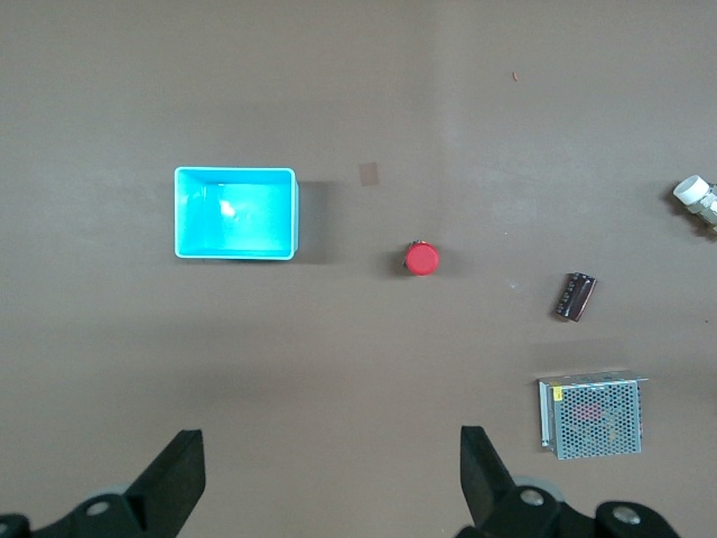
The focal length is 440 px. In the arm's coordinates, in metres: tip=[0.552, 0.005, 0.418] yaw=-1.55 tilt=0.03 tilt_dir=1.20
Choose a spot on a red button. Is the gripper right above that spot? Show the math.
Red button: pixel (421, 257)
Spot straight below the gripper: (364, 295)
Gap right in the image ≈ 0.070 m
Gap up in the image ≈ 0.054 m
Image right, in the arm's axes = (cos(yaw), sin(yaw)) = (cos(-1.55), sin(-1.55)) = (0.021, -1.000)
Image up, in the arm's axes = (-sin(yaw), cos(yaw)) = (1.000, 0.021)
Move = gap right · image right + gap up · image up = 0.070 · (0.021, -1.000) + 0.054 · (1.000, 0.021) = (0.055, -0.069) m
New position = tip + move = (0.552, 0.005) + (0.055, -0.069) = (0.607, -0.064) m
Length of the move = √(0.055² + (-0.069)²) = 0.088 m
Lined up (within 0.02 m)? 0.088 ≥ 0.02, so no
